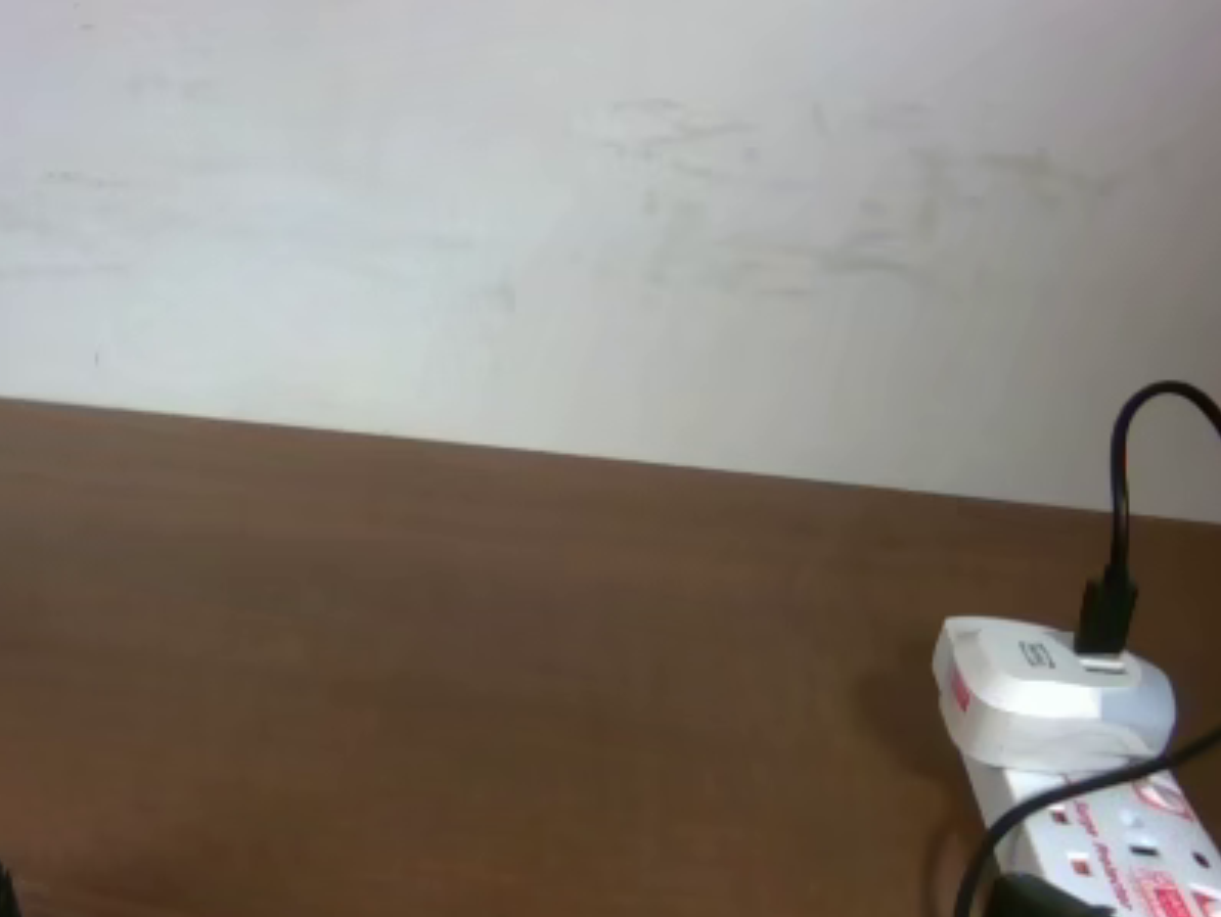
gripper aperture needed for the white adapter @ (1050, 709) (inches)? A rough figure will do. 2 in
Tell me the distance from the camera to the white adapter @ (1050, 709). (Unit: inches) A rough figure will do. 13 in
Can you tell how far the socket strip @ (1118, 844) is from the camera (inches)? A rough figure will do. 12 in
